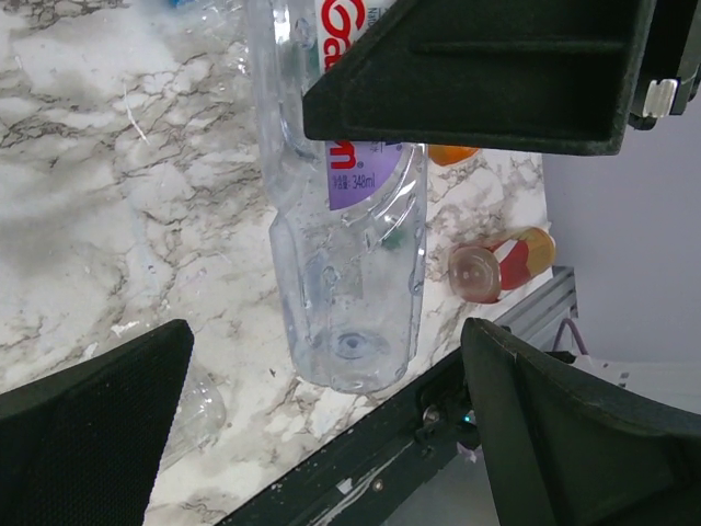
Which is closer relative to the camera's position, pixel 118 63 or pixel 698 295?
pixel 118 63

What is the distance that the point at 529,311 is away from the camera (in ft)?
2.290

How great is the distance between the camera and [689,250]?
64.5 centimetres

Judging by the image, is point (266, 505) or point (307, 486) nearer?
point (266, 505)

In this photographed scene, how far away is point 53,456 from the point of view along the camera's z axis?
0.257 ft

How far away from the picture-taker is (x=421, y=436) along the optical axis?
1.727ft

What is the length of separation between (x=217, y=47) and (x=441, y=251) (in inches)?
12.61

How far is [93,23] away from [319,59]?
0.781 ft

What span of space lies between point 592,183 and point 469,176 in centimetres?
25.3

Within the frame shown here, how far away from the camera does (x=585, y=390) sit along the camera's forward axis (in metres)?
0.088

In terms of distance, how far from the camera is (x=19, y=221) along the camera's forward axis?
0.891 ft

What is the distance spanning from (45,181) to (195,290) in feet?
0.387

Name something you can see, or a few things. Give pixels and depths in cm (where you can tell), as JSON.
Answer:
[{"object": "rail", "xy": [536, 307], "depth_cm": 71.2}, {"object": "clear bottle", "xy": [351, 273]}, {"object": "red bottle", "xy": [498, 263], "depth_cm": 50.9}]

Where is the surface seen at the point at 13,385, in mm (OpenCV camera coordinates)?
(-198, 72, 274)

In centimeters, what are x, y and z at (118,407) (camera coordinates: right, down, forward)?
(-5.0, 3.1, 10.1)

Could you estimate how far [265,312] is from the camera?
0.390m

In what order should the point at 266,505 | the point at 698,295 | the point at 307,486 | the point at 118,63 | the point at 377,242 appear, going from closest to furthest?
1. the point at 377,242
2. the point at 118,63
3. the point at 266,505
4. the point at 307,486
5. the point at 698,295

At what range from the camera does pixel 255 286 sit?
38.3 centimetres
